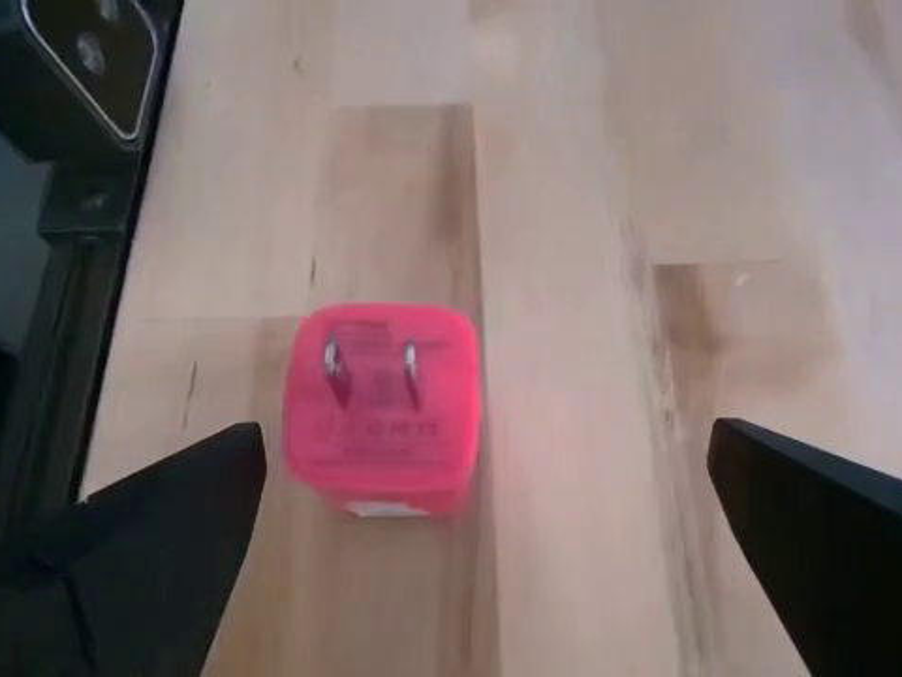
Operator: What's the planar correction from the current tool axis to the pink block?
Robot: 0.8 inches to the left; 0.3 inches up
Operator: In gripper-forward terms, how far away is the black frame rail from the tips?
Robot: 1.6 inches
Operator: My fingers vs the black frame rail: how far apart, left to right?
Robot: 4.1 inches to the left
